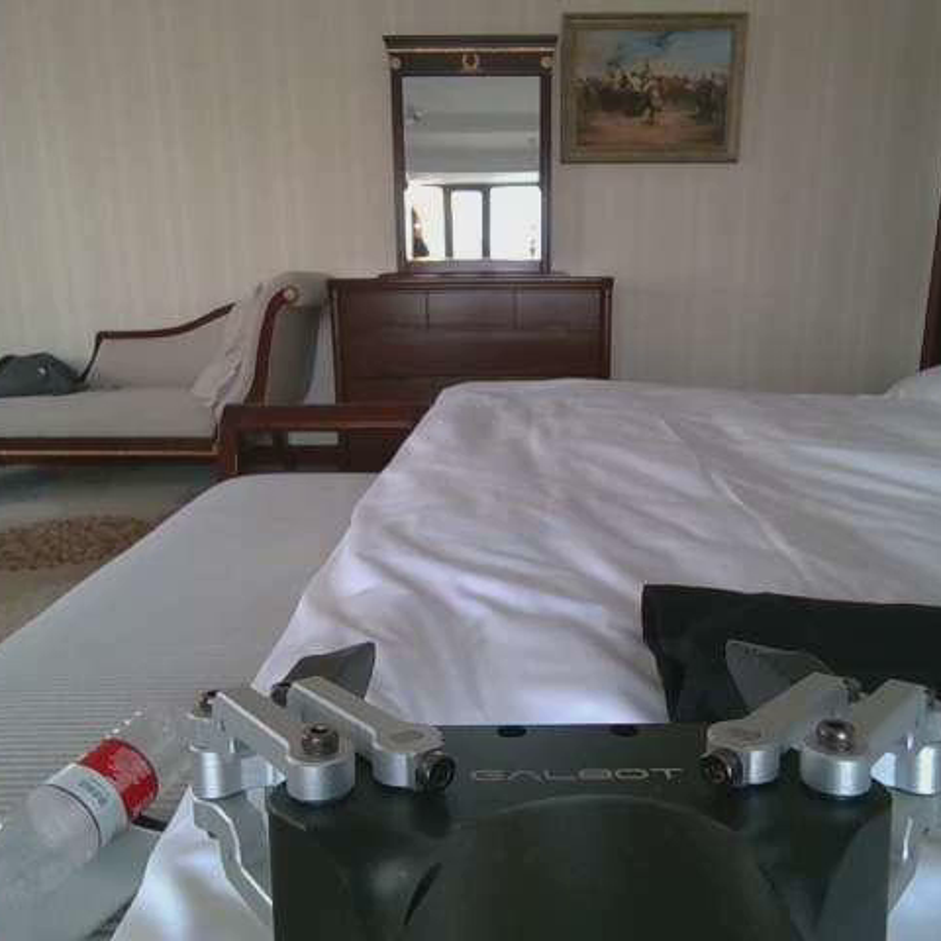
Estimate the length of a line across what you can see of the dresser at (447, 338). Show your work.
True size ≈ 113.3 cm
Opposite edges: (334, 338), (608, 338)
Size in pixels = 608 - 334 = 274 px
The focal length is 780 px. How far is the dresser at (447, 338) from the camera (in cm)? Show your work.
Depth = focal length × true size / size in pixels = 780 × 113.3 / 274 = 322.5 cm
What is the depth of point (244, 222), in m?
3.517
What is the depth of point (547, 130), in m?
3.390
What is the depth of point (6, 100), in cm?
337.8
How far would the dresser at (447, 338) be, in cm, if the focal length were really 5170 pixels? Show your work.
Depth = focal length × true size / size in pixels = 5170 × 113.3 / 274 = 2137.8 cm
